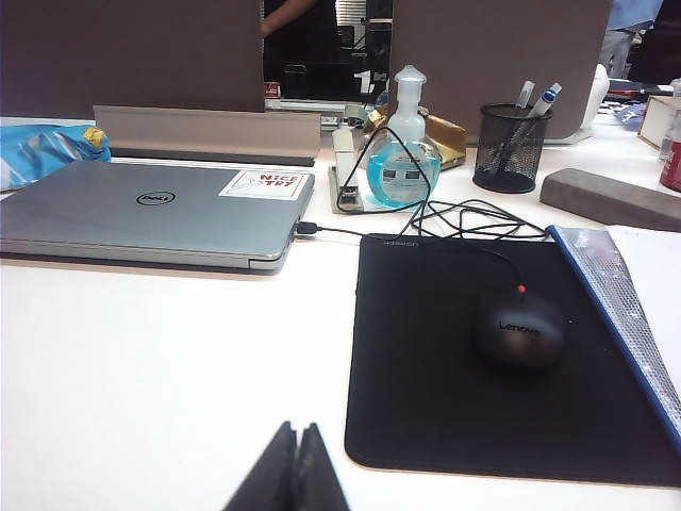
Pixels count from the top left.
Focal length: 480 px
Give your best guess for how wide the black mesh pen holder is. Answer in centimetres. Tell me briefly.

That'd be about 8.2 centimeters.

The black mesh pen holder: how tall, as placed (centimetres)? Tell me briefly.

Its top is 9.5 centimeters up.

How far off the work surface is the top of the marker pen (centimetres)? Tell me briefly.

It reaches 13.0 centimeters.

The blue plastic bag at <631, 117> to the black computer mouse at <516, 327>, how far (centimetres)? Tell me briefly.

I'd say 86.3 centimeters.

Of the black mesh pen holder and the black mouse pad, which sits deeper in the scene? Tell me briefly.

I'd go with the black mesh pen holder.

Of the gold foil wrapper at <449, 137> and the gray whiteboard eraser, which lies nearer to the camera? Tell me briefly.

The gray whiteboard eraser is nearer.

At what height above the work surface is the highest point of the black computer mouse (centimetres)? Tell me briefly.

Its top is 3.2 centimeters up.

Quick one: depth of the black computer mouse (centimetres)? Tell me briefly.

Roughly 33.9 centimeters.

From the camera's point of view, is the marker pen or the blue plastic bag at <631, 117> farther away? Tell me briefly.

Looks like the blue plastic bag.

